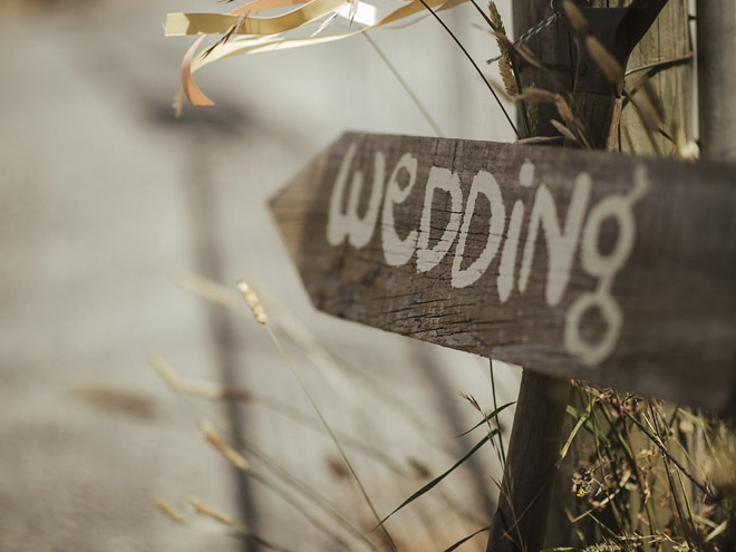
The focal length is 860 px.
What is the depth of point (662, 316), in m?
0.529
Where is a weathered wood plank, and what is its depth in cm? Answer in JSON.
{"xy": [579, 268], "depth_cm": 56.9}
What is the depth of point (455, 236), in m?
0.662
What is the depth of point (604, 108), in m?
0.666
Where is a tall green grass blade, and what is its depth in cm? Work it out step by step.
Location: (442, 475)
Edges: (381, 522), (495, 432)
Size in pixels = √((495 − 381)² + (522 − 432)²) = 145 px
Real size ≈ 12.7 cm
Depth = focal length × real size ÷ size in pixels = 860 × 12.7 ÷ 145 = 75.3 cm
